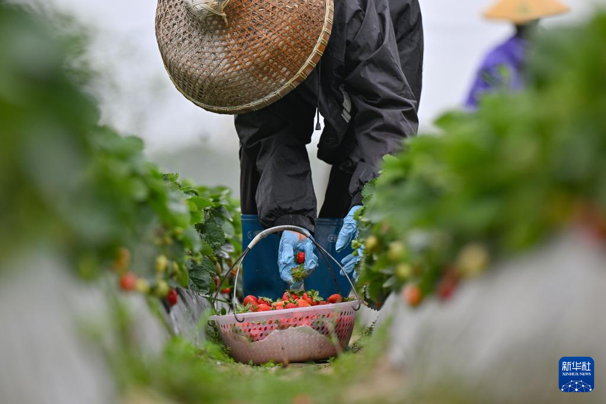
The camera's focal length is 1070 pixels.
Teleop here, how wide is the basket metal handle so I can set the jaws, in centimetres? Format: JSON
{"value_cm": 26}
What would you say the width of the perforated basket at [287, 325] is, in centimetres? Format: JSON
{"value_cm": 31}
